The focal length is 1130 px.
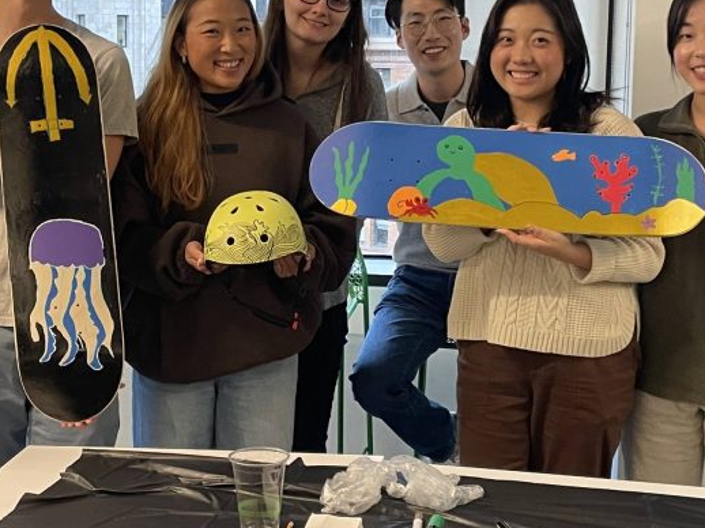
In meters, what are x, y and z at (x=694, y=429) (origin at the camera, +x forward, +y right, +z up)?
(2.14, 0.63, -0.30)

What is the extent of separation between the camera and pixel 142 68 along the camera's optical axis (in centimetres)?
356

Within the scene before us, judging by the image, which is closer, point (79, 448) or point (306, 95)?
point (79, 448)

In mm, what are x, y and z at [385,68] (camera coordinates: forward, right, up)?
(3471, 103, 605)

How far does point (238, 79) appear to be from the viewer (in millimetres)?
2130

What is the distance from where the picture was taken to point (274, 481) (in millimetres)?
1533

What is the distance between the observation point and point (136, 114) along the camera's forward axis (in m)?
2.14

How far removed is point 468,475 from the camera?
1786mm

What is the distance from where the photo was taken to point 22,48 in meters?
2.00

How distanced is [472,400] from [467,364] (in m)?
0.07

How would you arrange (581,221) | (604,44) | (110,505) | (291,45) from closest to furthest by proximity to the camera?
(110,505)
(581,221)
(291,45)
(604,44)

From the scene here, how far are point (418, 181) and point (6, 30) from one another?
0.82 m

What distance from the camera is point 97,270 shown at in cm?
200

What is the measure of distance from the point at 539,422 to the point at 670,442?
262mm

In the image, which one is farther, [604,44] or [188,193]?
[604,44]

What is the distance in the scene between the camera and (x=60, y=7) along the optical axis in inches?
138

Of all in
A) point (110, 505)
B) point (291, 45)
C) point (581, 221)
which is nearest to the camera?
point (110, 505)

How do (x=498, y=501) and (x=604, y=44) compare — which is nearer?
(x=498, y=501)

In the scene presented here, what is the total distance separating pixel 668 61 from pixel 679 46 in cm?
68

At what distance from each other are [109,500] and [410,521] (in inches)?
17.3

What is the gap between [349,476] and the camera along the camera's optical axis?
171 centimetres

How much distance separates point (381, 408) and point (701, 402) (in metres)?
0.89

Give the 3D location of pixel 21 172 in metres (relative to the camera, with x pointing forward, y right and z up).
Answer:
(2.00, -0.59, 0.16)
